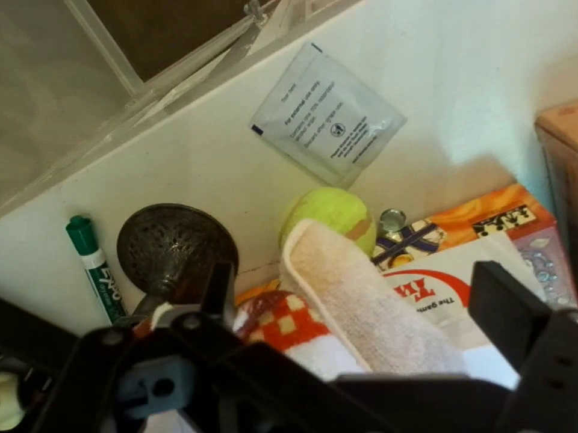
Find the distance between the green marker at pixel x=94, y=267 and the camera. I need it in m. 0.323 meters
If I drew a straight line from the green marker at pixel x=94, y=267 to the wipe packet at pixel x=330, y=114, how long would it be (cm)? 20.4 centimeters
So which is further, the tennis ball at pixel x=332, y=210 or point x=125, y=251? point x=125, y=251
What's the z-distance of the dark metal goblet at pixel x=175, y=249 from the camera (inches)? 12.4 inches
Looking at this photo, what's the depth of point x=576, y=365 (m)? 0.093 meters
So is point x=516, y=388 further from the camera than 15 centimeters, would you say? no
